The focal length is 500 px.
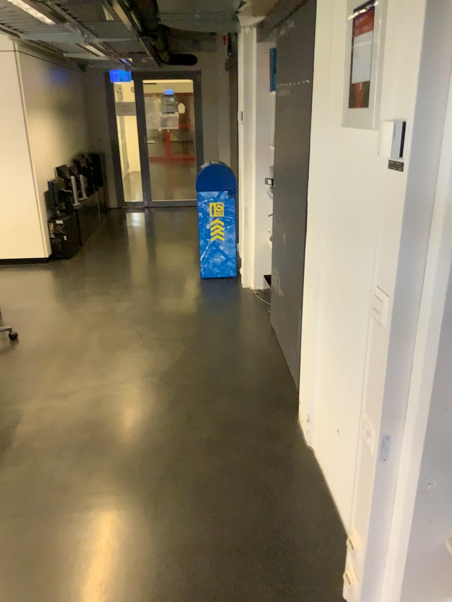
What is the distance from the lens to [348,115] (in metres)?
1.67

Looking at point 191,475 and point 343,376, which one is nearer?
point 343,376

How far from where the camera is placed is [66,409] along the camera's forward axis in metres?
2.77

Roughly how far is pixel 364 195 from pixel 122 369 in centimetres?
213

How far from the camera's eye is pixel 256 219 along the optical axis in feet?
14.6

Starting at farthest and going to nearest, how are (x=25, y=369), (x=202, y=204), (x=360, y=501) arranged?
(x=202, y=204) > (x=25, y=369) > (x=360, y=501)

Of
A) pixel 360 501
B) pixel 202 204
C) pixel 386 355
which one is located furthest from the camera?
pixel 202 204

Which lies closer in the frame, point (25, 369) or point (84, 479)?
point (84, 479)

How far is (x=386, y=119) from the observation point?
4.32ft

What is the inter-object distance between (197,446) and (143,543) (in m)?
0.61

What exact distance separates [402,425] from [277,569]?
0.87 meters

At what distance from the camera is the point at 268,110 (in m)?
4.04

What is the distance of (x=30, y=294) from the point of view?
4.45 meters

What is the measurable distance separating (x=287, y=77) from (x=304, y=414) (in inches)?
81.6

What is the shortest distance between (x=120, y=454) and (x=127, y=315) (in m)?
1.73

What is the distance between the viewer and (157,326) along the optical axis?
3.79 metres

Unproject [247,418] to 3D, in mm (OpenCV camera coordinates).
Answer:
(118, 664, 2672)

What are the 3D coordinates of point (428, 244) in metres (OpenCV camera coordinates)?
(0.45, -0.11, 1.10)

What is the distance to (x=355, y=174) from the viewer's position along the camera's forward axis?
1636 millimetres

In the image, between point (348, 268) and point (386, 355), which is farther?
point (348, 268)

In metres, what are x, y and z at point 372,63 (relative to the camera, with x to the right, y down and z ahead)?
(0.42, -0.66, 1.44)

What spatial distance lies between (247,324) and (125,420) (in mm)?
1422

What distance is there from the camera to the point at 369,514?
1.42 meters
